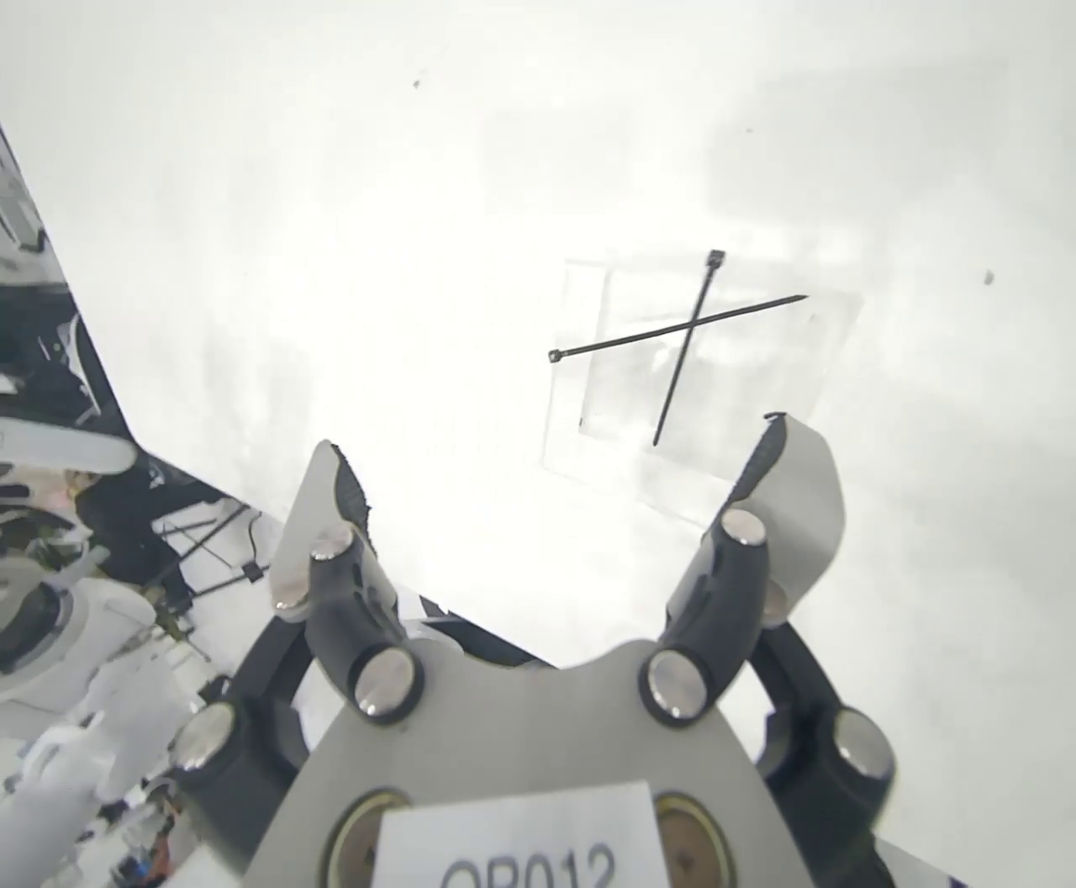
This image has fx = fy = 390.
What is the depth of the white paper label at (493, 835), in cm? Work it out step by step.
True size ≈ 3.2 cm
Edge pixels: (380, 835), (657, 835)
Apparent size = 657 − 380 = 277 px
Depth = focal length × true size / apparent size = 390 × 3.2 / 277 = 4.5 cm
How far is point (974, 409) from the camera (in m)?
0.14
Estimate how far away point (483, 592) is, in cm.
29.3
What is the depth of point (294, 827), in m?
0.04
